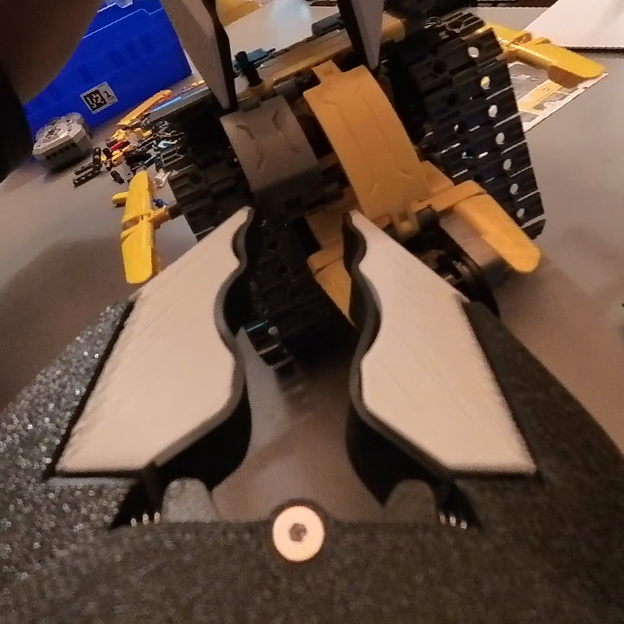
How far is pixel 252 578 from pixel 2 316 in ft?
1.235

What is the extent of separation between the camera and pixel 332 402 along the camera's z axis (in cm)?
20.7

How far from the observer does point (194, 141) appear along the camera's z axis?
6.55 inches

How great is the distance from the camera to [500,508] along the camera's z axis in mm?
63

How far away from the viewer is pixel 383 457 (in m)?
0.077

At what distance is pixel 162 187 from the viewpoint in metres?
0.405

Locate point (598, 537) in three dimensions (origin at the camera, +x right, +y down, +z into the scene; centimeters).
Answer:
(3.6, 2.8, 6.0)

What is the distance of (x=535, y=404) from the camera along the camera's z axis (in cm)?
7.5

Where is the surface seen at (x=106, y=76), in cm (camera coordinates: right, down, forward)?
(-28.2, -32.7, 55.5)

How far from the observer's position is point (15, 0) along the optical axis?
0.826ft

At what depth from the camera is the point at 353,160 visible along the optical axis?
14.3 centimetres

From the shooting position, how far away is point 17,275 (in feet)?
1.243

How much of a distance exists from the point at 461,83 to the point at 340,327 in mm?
127

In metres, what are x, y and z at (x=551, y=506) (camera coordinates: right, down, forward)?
(0.032, 0.025, 0.063)
